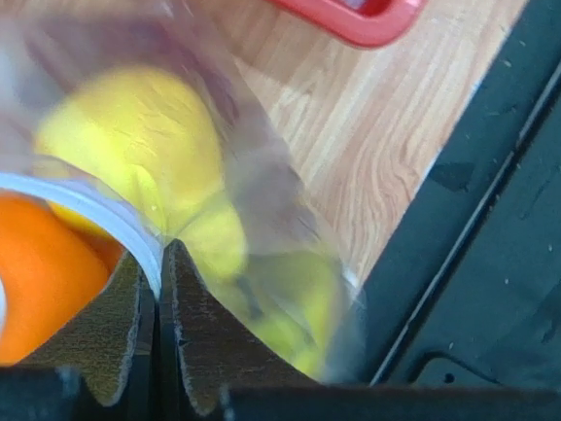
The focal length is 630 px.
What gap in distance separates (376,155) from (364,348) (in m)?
0.117

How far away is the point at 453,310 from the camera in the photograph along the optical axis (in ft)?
1.268

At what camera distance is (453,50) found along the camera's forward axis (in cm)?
37.2

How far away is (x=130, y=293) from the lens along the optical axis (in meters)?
0.108

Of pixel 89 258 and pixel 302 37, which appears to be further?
pixel 302 37

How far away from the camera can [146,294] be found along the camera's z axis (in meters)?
0.110

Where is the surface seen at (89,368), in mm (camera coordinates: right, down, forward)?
(-24, 20, 77)

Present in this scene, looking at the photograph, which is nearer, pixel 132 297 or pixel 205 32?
pixel 132 297

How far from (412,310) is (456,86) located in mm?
133

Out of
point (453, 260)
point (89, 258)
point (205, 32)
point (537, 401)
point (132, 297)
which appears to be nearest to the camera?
point (537, 401)

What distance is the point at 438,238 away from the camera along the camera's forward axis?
39.7 centimetres

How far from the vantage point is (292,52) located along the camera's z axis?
0.368 metres

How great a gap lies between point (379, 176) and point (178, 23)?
0.147m

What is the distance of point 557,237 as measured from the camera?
383 mm

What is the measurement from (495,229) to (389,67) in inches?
4.31

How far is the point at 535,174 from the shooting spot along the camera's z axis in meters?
0.381

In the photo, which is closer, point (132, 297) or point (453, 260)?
point (132, 297)

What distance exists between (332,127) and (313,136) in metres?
0.012

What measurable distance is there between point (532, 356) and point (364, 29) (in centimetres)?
21.4

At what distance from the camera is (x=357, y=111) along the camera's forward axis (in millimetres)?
373

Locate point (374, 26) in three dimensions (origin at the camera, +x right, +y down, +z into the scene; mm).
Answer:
(41, -83, 291)

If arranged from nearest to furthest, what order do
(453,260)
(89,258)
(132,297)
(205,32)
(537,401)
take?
(537,401)
(132,297)
(89,258)
(205,32)
(453,260)

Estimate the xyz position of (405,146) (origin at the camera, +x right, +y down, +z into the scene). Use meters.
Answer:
(0.069, -0.037, 0.376)
